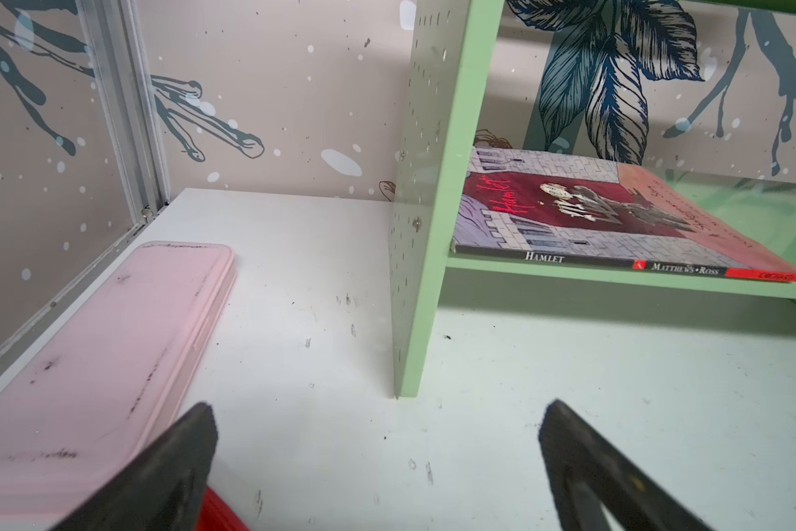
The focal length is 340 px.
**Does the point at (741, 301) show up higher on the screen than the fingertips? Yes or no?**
Yes

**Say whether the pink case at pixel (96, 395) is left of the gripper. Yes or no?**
Yes

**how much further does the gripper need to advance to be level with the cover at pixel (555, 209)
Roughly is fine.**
5 in

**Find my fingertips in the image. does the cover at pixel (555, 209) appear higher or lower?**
Higher

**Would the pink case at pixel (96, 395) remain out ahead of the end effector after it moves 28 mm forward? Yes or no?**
Yes

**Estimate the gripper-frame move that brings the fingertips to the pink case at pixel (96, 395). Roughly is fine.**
6 in left, 3 in down, 3 in forward

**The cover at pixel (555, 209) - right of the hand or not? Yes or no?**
Yes

